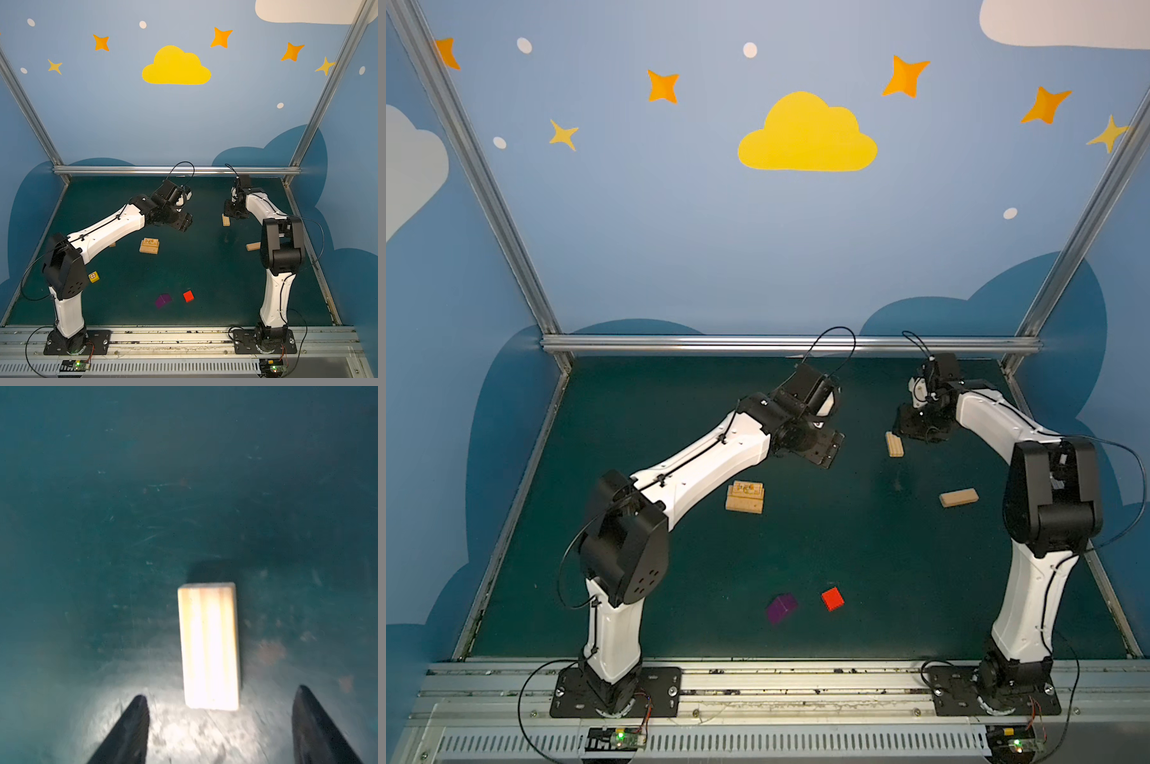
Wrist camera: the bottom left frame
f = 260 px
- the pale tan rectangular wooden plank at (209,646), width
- 30mm
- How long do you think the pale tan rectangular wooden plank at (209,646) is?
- 62mm
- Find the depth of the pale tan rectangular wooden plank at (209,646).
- 134mm
